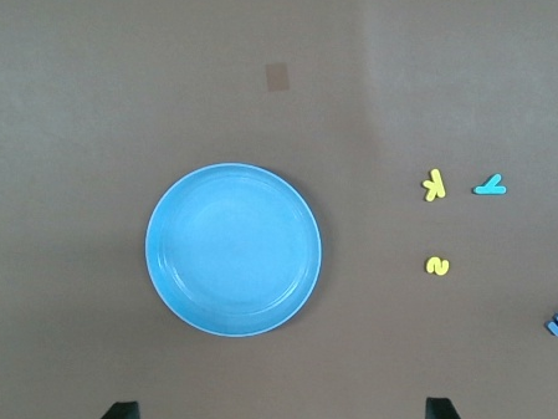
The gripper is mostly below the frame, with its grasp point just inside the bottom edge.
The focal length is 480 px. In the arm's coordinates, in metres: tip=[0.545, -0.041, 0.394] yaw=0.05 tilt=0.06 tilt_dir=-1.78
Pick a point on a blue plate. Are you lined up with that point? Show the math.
Blue plate: pixel (233, 234)
Spot straight below the gripper: (312, 231)
Gap right in the picture: about -0.091 m
Gap up in the picture: about -0.004 m
Picture right, in the arm's axes = (cos(yaw), sin(yaw)) = (cos(0.05), sin(0.05)) = (0.999, 0.050)
Picture up, in the arm's axes = (-sin(yaw), cos(yaw)) = (-0.050, 0.999)
Move = gap right * picture right + gap up * picture up = -0.091 * (0.999, 0.050) + (-0.004) * (-0.050, 0.999) = (-0.091, -0.009) m
New position = tip + move = (0.545, -0.041) + (-0.091, -0.009) = (0.454, -0.050) m
Distance to move = sqrt((-0.091)^2 + (-0.009)^2) = 0.091 m
Lined up (within 0.02 m)? 0.091 >= 0.02, so no
